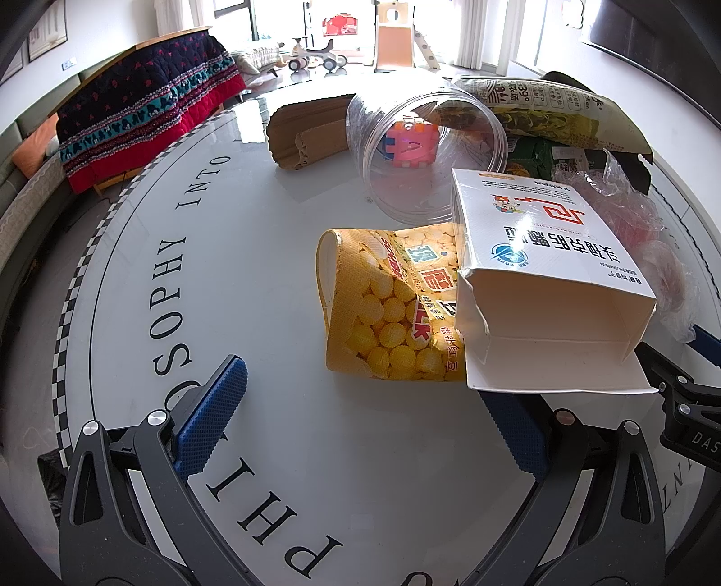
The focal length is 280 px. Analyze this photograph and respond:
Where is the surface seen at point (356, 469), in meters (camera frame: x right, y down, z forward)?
(-0.002, 0.065, 0.085)

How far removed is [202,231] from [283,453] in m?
0.140

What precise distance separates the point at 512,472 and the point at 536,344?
6.3 centimetres

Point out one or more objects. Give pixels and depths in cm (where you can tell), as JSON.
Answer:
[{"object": "round white table", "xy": [280, 235], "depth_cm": 15.1}, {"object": "clear plastic jar", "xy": [423, 149]}, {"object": "large noodle packet", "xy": [549, 108], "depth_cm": 12.3}, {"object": "white carton", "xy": [540, 280], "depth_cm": 5.6}, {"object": "yellow snack bag", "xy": [391, 311], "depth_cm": 7.9}]

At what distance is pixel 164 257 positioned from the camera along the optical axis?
14.4 centimetres

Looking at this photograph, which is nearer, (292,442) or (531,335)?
(531,335)

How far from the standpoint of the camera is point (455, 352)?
81 millimetres

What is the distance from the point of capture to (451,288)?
9.4 centimetres

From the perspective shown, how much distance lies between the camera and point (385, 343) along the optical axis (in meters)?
0.080

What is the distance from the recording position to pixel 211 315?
121mm

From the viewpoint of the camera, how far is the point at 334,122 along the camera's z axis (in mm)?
187

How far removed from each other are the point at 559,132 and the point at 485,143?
0.065 m

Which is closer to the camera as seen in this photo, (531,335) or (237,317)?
(531,335)

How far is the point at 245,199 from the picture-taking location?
172 mm

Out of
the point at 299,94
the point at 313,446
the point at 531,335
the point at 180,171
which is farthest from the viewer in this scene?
the point at 299,94

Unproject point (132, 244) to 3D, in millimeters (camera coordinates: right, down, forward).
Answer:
(-171, -32, 152)

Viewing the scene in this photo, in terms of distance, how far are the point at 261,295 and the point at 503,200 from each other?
11.3 cm

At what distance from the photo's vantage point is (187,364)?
106 millimetres
